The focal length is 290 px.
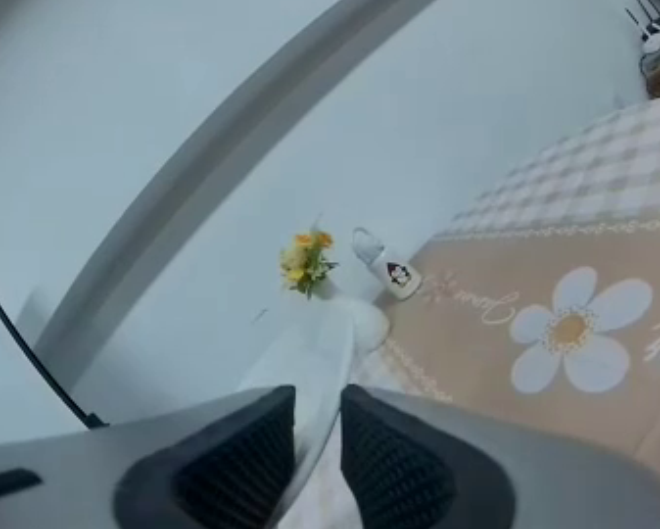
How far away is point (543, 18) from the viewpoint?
0.922m

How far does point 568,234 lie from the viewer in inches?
15.30

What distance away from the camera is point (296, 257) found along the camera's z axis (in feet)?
2.089

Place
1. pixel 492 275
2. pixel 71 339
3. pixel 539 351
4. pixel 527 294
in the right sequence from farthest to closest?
pixel 71 339
pixel 492 275
pixel 527 294
pixel 539 351

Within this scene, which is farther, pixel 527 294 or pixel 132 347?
pixel 132 347

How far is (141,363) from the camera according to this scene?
36.73 inches

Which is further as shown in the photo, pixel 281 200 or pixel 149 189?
pixel 281 200

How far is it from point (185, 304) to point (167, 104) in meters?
0.638

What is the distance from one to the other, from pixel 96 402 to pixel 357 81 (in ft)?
5.113

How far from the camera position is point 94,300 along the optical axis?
35.14 inches

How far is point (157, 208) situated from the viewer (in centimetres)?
86.5

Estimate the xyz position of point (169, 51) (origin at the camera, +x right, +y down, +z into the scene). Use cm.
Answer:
(-49.2, -65.3, 70.9)

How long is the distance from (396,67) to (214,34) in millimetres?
621

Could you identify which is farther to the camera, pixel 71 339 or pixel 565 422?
pixel 71 339

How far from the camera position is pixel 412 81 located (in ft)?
2.996

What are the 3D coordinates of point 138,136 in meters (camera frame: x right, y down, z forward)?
(-0.562, -0.372, 0.723)

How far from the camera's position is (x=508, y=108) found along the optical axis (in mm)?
940

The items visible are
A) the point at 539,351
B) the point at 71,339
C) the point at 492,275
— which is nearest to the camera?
the point at 539,351

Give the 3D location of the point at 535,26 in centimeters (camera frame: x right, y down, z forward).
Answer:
(92.0, -101.5, 92.3)

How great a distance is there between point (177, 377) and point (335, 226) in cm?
76.6

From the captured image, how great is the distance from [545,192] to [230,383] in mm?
1050

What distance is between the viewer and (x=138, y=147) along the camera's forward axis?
72.6 cm

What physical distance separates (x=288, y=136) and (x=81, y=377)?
1211 millimetres
